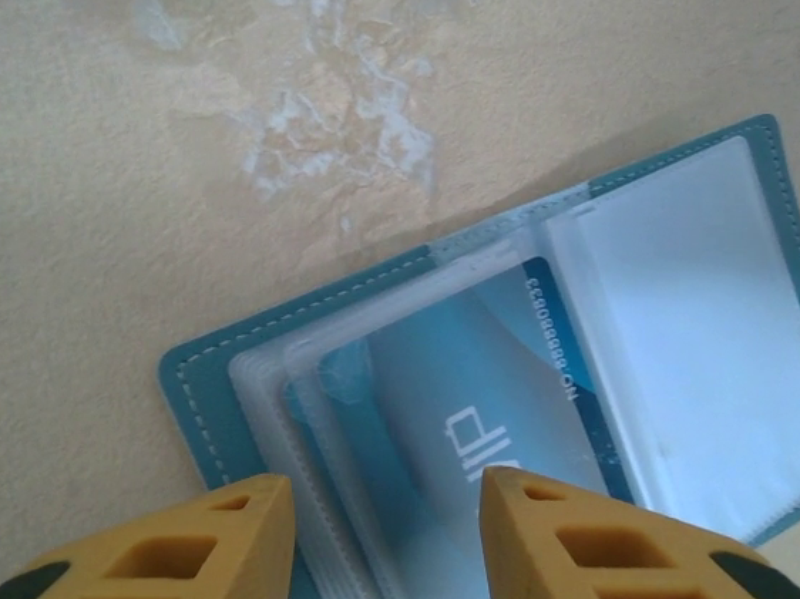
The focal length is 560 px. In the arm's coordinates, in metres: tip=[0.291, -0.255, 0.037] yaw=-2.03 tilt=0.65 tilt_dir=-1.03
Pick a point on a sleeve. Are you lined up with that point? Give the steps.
Sleeve: pixel (342, 397)
Spot straight below the gripper: (365, 483)
Offset right in the picture ~ -0.005 m
Offset up in the picture ~ 0.015 m
Picture right, in the arm's axes = (cos(yaw), sin(yaw)) = (cos(-2.03), sin(-2.03)) = (-0.443, -0.896)
Picture up, in the arm's axes = (-sin(yaw), cos(yaw)) = (0.896, -0.443)
Move = offset right * picture right + offset up * picture up = -0.005 * (-0.443, -0.896) + 0.015 * (0.896, -0.443) = (0.016, -0.002) m
New position = tip + move = (0.291, -0.255) + (0.016, -0.002) = (0.307, -0.257) m
Distance to move = sqrt(0.016**2 + (-0.002)**2) = 0.016 m
Lined up (within 0.02 m)? 0.016 < 0.02, so yes
